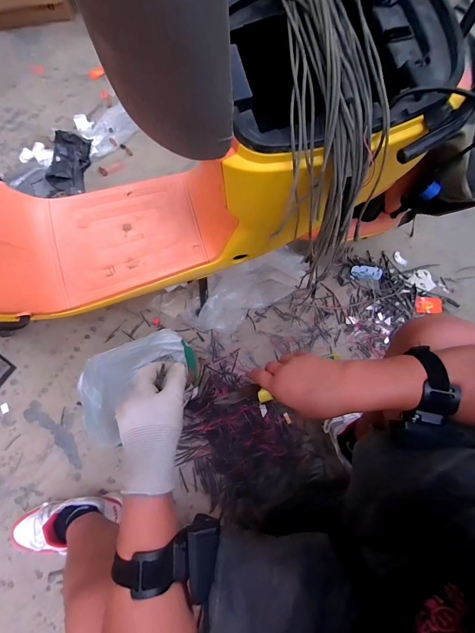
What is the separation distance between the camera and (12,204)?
0.625 meters

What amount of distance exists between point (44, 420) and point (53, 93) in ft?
4.357

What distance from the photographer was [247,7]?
1.314 ft

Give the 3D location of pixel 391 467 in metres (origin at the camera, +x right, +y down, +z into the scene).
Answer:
(0.227, 0.222, 0.433)

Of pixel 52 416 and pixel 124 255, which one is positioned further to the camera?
pixel 52 416

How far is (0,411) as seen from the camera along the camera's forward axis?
2.703ft

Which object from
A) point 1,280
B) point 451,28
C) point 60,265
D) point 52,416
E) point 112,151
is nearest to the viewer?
point 451,28

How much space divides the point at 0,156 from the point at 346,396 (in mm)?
1454

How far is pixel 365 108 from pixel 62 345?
920mm

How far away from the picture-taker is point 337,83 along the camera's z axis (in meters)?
0.337

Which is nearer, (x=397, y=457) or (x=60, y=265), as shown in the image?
(x=397, y=457)

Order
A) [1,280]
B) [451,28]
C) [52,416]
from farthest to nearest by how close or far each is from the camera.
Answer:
[52,416], [1,280], [451,28]

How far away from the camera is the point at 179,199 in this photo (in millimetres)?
691

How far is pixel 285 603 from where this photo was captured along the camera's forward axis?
0.363m

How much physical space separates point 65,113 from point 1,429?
1.209 metres

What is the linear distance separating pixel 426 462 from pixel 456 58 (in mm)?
515

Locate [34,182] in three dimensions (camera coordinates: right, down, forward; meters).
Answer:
(-0.696, -0.457, 1.006)

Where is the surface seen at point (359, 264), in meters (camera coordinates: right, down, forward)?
(0.402, -0.170, 0.965)

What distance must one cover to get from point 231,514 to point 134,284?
61.5cm

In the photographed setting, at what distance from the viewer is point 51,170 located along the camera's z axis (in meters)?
1.051

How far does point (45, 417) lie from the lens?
0.822 m

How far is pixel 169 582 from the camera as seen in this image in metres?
0.286

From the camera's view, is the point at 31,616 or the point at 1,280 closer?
the point at 1,280
